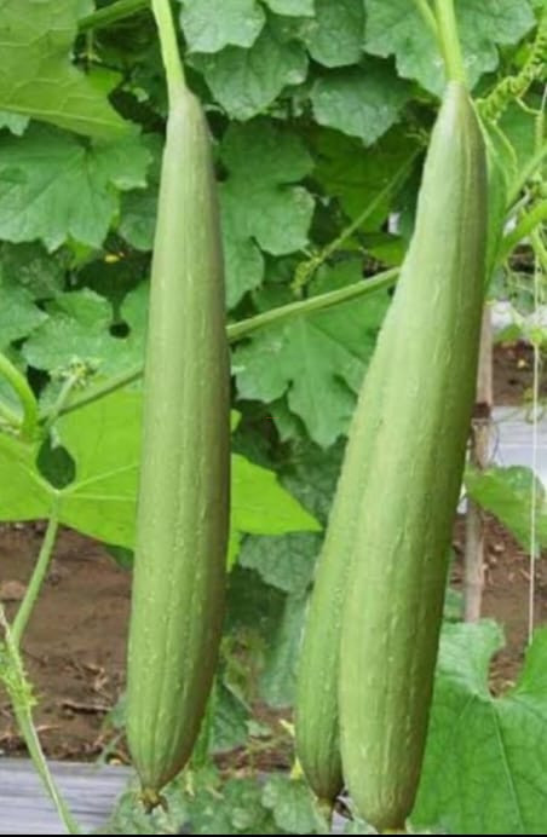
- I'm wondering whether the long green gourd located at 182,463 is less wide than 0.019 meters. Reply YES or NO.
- NO.
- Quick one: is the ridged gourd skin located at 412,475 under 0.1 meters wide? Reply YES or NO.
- YES.
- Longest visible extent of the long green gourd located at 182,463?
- 0.4 meters.
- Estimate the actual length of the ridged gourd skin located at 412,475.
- 0.4 meters.
